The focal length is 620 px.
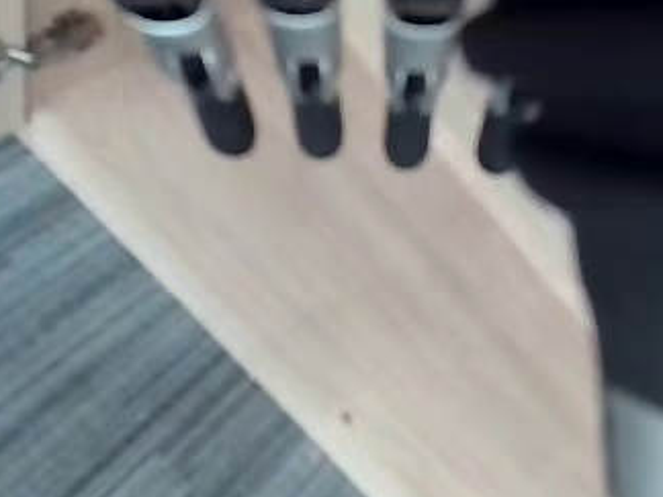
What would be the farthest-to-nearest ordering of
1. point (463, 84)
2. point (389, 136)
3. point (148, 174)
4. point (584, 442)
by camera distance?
point (584, 442) > point (148, 174) > point (463, 84) > point (389, 136)

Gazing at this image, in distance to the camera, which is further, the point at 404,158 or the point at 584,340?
the point at 584,340

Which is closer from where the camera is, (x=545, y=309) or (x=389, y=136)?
(x=389, y=136)

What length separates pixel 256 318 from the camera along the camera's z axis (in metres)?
0.61

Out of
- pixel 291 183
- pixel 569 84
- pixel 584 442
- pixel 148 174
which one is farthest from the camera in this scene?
pixel 584 442

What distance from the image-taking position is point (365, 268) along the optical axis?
0.67 metres

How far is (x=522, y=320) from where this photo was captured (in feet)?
2.40

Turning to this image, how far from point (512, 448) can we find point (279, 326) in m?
0.30

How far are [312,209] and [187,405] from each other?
235 millimetres

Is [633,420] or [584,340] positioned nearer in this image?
[633,420]

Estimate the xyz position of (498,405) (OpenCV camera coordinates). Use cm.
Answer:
(19.0, 17.9, 68.2)

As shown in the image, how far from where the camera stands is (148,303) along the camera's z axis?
638mm

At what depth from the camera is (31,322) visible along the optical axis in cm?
59.2

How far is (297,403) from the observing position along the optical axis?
0.62 metres

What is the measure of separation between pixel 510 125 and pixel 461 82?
0.23 m

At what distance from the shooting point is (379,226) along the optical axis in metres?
0.69

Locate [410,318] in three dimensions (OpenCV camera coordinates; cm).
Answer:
(8.7, 7.5, 67.2)

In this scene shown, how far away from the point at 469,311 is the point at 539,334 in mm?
103

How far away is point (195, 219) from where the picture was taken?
2.010 ft

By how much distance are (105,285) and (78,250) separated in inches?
1.63

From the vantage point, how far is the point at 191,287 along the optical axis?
60.9 centimetres

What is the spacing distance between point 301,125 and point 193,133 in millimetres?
482

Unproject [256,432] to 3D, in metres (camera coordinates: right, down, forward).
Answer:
(-0.075, 0.188, 0.640)
